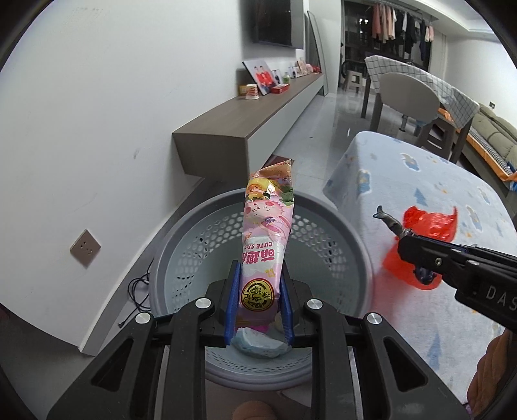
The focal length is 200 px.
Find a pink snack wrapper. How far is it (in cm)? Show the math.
Location: (267, 233)
Edges: (242, 242), (286, 246)
Span in pixels = √((286 − 242)² + (246 − 242)²) = 44 px
Physical span ≈ 2.7 cm
Distance from the camera = focal length × physical span / span in pixels = 200 × 2.7 / 44 = 12.3 cm
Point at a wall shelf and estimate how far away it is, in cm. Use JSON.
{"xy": [246, 120], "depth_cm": 69.9}
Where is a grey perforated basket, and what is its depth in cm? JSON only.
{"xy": [349, 239], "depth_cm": 23.3}
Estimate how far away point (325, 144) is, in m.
1.345
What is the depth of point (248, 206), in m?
0.141
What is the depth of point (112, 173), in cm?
47.6
